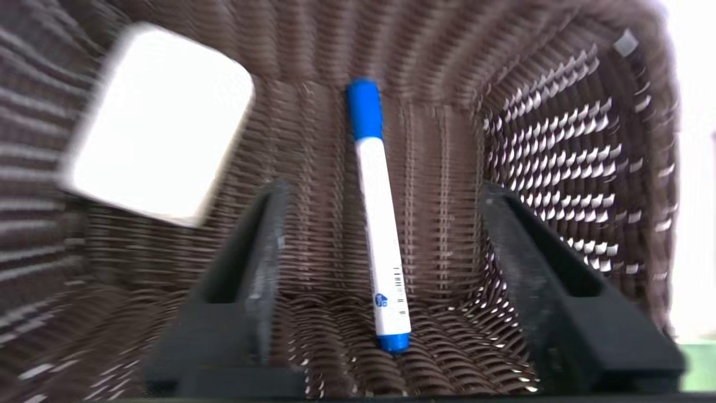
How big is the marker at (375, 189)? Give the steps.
Physical size ≈ 15.9 cm
Edges: (362, 79), (396, 352)
Size in the image = √((396 − 362)² + (352 − 79)²) = 275 px
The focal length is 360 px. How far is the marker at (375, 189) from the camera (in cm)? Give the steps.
Distance from the camera = focal length × physical size / size in the image = 360 × 15.9 / 275 = 20.8 cm
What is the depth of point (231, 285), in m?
0.086
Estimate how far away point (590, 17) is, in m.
0.168
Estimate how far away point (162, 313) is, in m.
0.181
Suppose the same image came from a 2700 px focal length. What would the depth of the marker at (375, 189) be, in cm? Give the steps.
Distance from the camera = focal length × physical size / size in the image = 2700 × 15.9 / 275 = 156.1 cm
